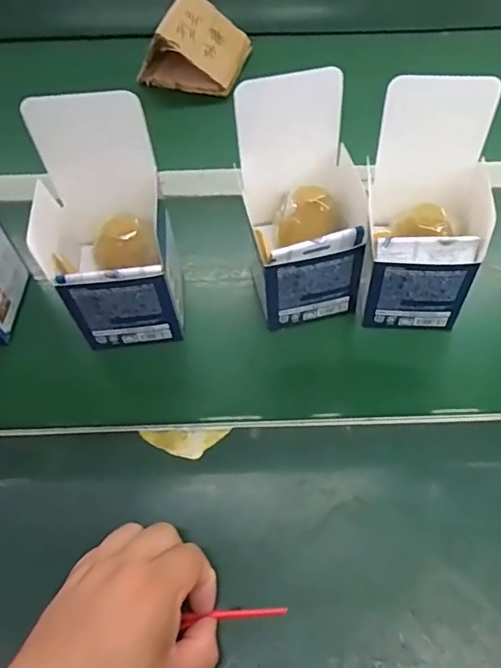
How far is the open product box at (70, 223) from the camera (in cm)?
42.1
